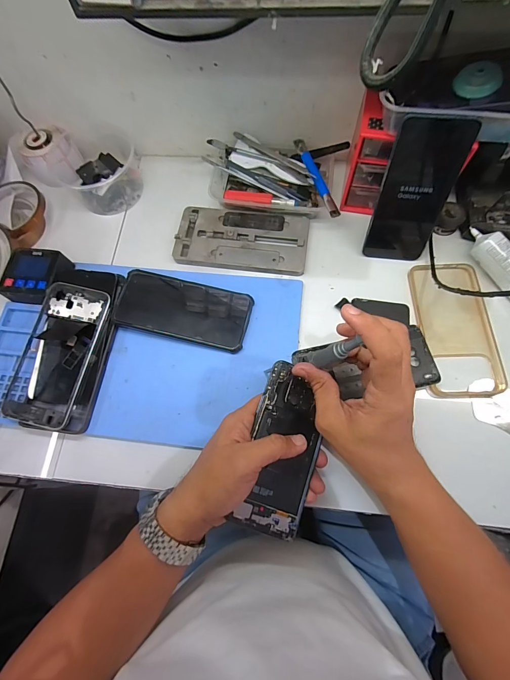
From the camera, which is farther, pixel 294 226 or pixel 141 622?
pixel 294 226

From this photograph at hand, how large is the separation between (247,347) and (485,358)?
0.282 meters

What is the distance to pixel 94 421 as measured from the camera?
0.370m

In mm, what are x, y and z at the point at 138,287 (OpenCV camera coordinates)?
(-146, -66, 407)

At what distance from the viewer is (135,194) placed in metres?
0.494

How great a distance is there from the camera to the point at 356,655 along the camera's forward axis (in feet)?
0.831

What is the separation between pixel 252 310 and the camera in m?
0.411

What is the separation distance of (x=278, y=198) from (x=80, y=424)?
1.242 ft

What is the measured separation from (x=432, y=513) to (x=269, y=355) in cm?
21.9

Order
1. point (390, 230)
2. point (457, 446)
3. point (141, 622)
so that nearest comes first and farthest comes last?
point (141, 622), point (457, 446), point (390, 230)

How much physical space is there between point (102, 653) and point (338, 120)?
64.7 centimetres

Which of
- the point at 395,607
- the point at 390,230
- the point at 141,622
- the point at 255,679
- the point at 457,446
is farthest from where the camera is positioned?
the point at 390,230

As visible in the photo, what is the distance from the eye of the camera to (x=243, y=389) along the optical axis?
1.240 ft

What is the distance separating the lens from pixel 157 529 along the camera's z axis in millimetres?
285

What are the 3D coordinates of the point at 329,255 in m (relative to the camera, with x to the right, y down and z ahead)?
(0.102, -0.116, 0.443)

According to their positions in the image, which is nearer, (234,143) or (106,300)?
(106,300)

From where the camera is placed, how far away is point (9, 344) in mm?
409

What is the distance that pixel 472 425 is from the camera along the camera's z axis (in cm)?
36.1

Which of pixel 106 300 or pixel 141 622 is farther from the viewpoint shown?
pixel 106 300

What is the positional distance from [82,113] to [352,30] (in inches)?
14.36

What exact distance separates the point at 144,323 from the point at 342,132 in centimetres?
37.9

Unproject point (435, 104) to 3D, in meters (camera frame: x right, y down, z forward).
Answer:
(0.191, -0.248, 0.340)

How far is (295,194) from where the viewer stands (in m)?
0.457
